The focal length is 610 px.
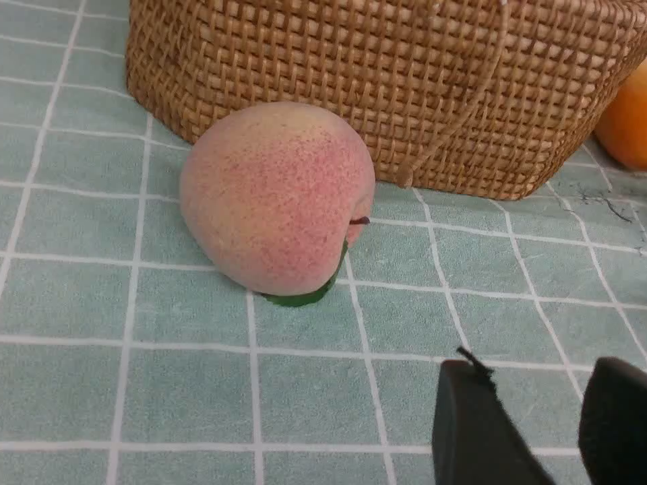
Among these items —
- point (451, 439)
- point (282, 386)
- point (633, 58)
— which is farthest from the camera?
point (633, 58)

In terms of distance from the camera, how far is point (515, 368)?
28.5 centimetres

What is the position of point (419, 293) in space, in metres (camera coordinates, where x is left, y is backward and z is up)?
(-0.047, -0.301, -0.025)

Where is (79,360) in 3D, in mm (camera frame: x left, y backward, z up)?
(90, -222, -44)

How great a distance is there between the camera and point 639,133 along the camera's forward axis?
15.92 inches

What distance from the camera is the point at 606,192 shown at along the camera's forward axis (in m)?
0.428

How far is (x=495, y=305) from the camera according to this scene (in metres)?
0.313

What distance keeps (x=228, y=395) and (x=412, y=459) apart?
0.075 metres

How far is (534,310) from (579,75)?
4.60 inches

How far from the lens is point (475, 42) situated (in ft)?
0.892

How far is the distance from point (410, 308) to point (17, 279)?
17.3 cm

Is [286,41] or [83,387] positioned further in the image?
[286,41]

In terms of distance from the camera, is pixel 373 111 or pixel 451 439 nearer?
pixel 451 439

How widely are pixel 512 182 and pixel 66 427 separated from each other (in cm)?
25.4

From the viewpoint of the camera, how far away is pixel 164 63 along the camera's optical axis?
0.302m

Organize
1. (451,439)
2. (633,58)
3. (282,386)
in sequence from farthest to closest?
1. (633,58)
2. (282,386)
3. (451,439)

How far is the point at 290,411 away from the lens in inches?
9.18

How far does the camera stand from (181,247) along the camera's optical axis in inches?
10.90

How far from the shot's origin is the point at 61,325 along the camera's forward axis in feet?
0.756

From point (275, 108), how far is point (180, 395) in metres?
0.116

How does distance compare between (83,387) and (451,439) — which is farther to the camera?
(83,387)

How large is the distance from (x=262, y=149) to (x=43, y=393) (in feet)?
0.382

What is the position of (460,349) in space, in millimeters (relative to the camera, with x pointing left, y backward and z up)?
(-63, -282, -49)
